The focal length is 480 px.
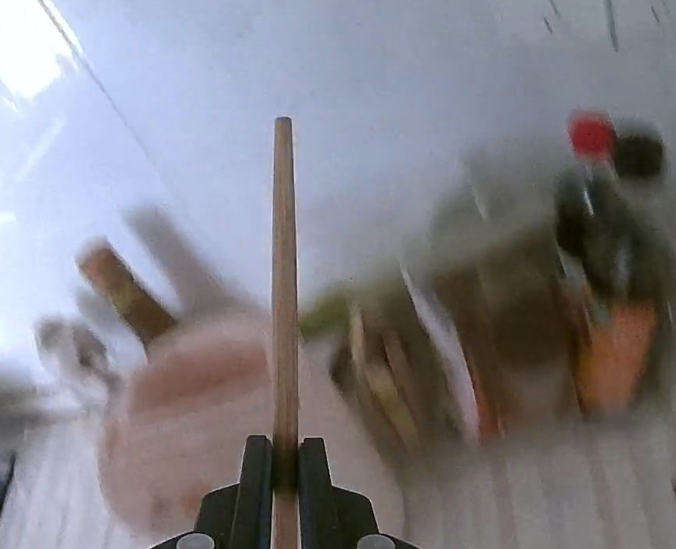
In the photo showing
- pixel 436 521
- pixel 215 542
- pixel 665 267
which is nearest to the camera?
pixel 215 542

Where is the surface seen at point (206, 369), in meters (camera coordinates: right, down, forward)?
(-0.075, 0.054, 0.264)

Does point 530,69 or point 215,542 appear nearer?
point 215,542

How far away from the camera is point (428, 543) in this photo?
0.988ft

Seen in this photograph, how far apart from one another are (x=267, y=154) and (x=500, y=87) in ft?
0.597

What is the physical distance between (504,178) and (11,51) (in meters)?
0.399

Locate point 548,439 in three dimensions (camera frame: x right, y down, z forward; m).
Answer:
(0.164, 0.120, 0.328)

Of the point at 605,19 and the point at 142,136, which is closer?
the point at 605,19

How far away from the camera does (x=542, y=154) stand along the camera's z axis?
354 mm

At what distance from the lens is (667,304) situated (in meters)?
0.268

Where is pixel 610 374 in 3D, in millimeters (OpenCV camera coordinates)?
(200, 66, 304)

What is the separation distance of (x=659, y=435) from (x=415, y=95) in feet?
1.021

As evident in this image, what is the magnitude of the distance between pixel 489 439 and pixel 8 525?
0.535m

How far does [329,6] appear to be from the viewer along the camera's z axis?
28.3 centimetres

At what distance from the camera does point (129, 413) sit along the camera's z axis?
9.67 inches

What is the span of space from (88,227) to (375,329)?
26.9 cm

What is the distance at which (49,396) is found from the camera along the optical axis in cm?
54.5

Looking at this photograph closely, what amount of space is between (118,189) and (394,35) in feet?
0.823

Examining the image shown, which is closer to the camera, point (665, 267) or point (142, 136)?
point (665, 267)

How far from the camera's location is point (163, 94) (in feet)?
1.047

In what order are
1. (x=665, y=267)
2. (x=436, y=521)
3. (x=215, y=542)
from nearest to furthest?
1. (x=215, y=542)
2. (x=665, y=267)
3. (x=436, y=521)

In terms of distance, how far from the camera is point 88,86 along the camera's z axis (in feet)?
1.008

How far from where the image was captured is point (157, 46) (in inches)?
11.59
